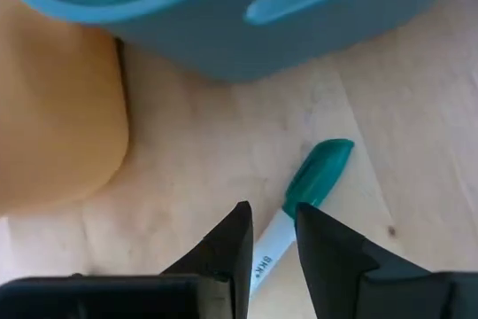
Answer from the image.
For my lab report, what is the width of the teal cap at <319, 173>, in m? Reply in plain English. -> The width of the teal cap at <319, 173> is 0.015 metres.
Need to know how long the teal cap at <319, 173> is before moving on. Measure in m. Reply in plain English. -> The longest side of the teal cap at <319, 173> is approximately 0.039 metres.
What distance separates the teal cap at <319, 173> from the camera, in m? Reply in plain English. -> Measured from the camera, the teal cap at <319, 173> is 0.119 metres away.
